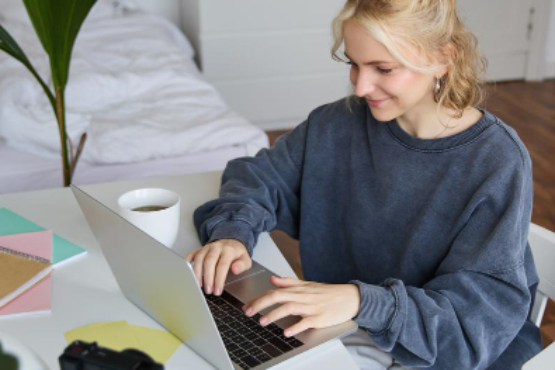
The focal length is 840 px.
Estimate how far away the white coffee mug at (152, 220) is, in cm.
134.0
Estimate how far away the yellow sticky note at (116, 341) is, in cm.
109.6
